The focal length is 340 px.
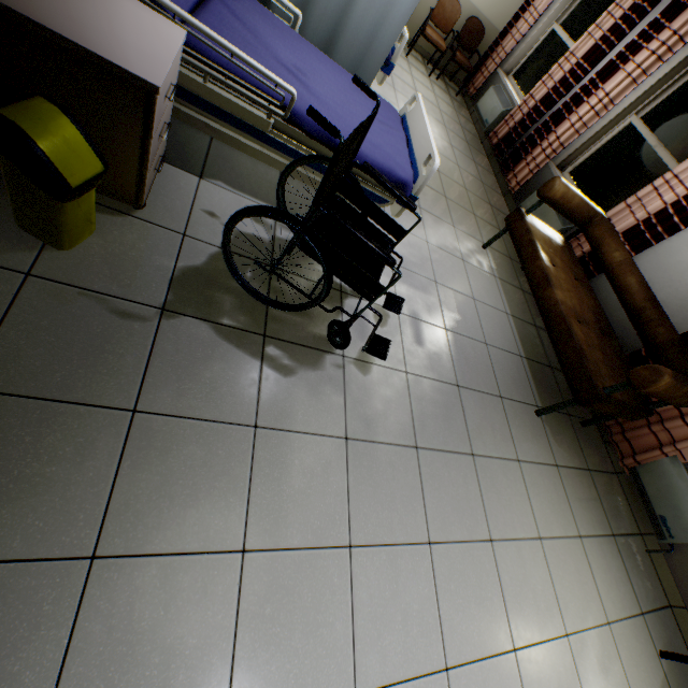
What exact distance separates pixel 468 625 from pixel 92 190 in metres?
2.65

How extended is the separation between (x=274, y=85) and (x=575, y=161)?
4.41 meters

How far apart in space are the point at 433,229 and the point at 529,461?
2303mm

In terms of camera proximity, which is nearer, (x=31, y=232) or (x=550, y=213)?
(x=31, y=232)

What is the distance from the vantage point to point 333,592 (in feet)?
4.83

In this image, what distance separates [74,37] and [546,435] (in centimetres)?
363

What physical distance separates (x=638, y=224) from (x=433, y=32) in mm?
4805

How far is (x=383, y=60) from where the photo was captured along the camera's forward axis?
3.02 meters

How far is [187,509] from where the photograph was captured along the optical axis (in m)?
1.33

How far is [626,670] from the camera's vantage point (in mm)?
2174

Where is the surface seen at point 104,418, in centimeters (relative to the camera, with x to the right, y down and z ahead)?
(-92, 29, 132)

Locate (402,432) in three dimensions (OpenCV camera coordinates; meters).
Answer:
(0.35, 0.54, 2.08)

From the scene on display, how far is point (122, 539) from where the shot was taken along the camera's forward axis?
119 centimetres

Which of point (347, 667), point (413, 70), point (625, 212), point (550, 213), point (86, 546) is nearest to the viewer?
point (86, 546)

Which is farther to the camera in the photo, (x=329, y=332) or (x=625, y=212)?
(x=625, y=212)

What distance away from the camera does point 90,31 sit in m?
1.22

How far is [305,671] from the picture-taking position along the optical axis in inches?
51.0

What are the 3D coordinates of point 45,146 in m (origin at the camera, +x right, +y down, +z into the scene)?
(-1.01, -0.67, 1.16)

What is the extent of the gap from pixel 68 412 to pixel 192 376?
0.45m

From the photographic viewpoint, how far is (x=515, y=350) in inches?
129

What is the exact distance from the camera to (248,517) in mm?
1428

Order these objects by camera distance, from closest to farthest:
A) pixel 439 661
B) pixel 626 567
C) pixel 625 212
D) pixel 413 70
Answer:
pixel 439 661 → pixel 626 567 → pixel 625 212 → pixel 413 70

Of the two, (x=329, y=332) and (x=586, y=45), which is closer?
(x=329, y=332)
